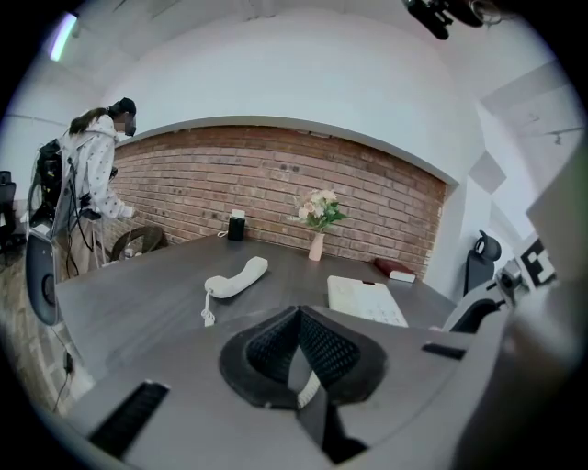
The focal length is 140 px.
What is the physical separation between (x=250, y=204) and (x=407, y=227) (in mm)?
996

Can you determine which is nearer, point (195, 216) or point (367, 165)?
point (367, 165)

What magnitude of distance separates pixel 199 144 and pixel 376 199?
121.9cm

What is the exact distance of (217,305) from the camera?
9.44 inches

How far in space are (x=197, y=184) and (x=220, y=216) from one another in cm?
28.9

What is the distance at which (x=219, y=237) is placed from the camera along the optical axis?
27.05 inches

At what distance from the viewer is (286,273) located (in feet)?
1.508

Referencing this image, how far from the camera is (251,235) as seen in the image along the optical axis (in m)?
0.814

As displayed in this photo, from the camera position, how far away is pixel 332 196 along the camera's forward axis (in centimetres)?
54.1

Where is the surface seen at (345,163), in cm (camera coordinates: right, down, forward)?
(28.9, -41.4, 72.0)

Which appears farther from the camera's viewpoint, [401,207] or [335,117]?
[401,207]

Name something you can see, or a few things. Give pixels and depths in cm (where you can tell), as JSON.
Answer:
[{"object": "person", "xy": [93, 174]}, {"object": "handset", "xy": [238, 276], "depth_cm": 33.2}]

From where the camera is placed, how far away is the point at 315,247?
0.650 meters

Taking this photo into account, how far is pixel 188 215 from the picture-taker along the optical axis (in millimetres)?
822

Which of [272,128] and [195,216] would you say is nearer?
[272,128]

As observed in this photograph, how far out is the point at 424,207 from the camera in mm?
719

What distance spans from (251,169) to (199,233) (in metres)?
0.550

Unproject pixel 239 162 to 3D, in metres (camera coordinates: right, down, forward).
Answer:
(-0.344, -0.445, 0.757)
